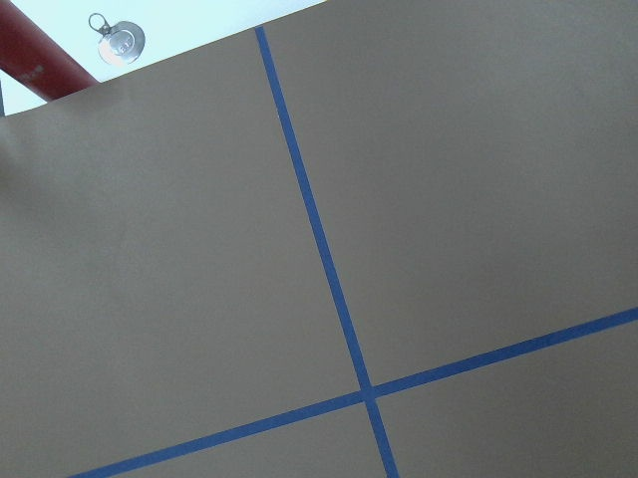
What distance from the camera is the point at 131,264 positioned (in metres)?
0.462

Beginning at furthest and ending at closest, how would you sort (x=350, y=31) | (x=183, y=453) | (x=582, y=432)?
1. (x=350, y=31)
2. (x=183, y=453)
3. (x=582, y=432)

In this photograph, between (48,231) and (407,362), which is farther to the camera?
(48,231)

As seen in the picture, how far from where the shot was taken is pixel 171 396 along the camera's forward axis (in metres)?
0.431

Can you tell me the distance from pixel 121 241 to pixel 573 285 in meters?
0.428

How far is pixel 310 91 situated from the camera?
0.470 m

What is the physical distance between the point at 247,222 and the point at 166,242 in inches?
3.31

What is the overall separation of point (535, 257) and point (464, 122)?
0.142 m

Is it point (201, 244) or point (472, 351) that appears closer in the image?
point (472, 351)

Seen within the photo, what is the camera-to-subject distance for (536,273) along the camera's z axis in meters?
0.408

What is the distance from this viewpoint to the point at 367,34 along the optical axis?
47.4cm

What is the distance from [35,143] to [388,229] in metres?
0.391

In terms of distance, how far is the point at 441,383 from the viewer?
1.322 feet

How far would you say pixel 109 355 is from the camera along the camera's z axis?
44.7 centimetres

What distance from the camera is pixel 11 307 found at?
18.52 inches

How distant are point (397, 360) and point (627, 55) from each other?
0.363 metres

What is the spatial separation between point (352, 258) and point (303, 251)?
4.7cm

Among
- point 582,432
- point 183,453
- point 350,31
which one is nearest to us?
point 582,432

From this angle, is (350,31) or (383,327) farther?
(350,31)

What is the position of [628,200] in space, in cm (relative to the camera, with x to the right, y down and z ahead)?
(27.6, -3.6, 41.1)

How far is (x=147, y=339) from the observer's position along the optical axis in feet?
1.459

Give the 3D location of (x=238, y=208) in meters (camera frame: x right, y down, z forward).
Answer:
(-0.079, -0.032, 0.457)

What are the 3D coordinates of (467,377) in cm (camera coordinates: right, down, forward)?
(12.8, 11.9, 40.1)
